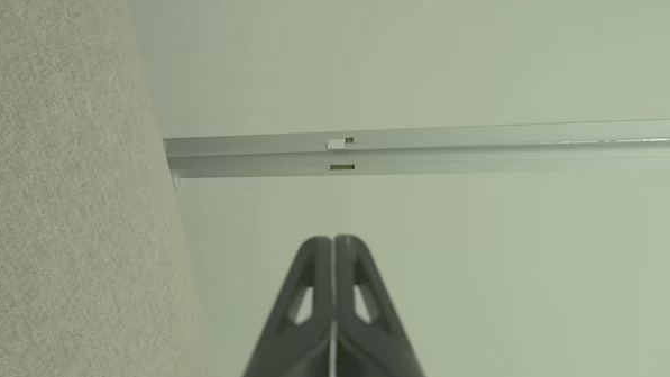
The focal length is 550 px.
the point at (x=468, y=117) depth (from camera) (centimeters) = 63
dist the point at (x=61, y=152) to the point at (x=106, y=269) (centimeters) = 7
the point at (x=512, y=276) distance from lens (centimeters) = 73
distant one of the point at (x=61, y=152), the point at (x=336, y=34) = point at (x=336, y=34)
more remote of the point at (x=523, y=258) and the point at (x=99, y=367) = point at (x=523, y=258)
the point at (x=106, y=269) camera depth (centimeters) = 30
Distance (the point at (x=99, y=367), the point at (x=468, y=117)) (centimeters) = 48
